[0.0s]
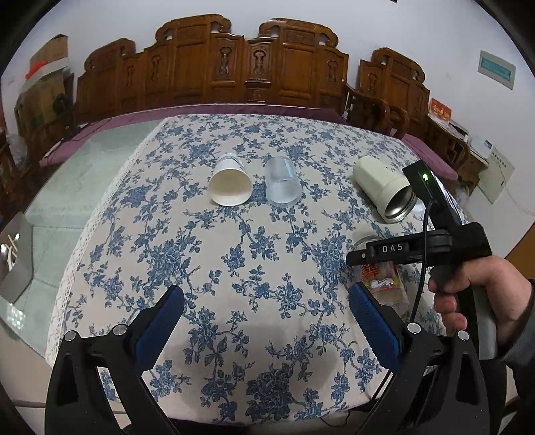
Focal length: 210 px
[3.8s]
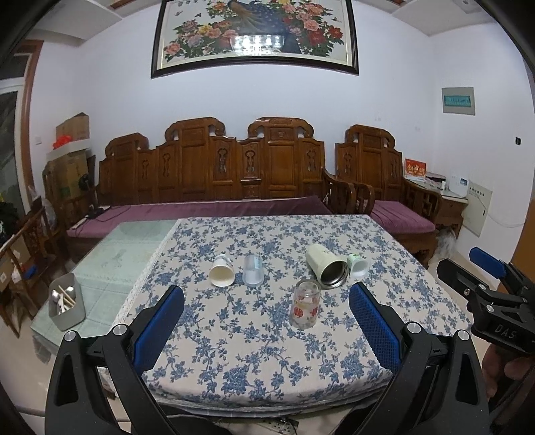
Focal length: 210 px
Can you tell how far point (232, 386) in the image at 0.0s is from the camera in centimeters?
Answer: Roughly 16.5cm.
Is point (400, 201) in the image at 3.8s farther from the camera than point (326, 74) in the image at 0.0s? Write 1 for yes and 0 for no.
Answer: 1
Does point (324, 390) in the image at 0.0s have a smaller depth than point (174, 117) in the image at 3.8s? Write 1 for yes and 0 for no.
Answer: 1
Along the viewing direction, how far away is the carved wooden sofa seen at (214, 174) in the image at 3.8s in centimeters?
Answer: Roughly 156.1cm.
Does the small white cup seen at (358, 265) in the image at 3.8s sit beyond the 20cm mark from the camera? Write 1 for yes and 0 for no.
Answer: 1
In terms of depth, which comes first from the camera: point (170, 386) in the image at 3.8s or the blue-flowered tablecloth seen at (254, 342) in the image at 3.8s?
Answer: Point (170, 386) in the image at 3.8s.
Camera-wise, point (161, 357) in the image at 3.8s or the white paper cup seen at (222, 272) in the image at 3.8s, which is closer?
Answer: Point (161, 357) in the image at 3.8s.
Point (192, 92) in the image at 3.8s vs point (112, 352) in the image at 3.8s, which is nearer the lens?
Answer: Point (112, 352) in the image at 3.8s.
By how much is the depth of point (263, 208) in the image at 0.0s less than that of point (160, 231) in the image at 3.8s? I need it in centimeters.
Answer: 51.5cm.
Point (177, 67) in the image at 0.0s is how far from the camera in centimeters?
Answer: Roughly 95.5cm.
